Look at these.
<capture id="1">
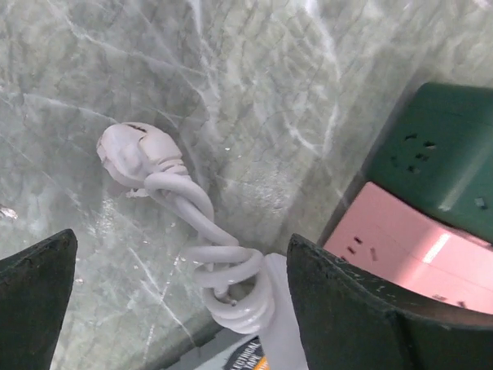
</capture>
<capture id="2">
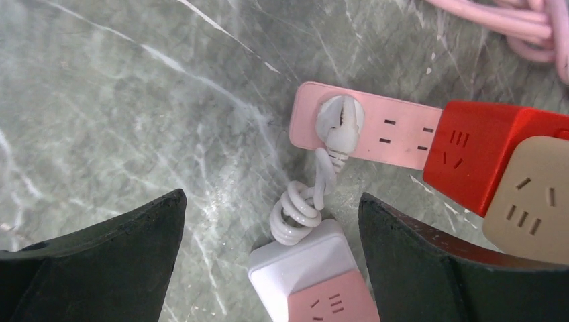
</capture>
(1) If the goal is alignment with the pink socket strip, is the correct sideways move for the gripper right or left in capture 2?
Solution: right
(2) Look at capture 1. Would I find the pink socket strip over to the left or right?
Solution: right
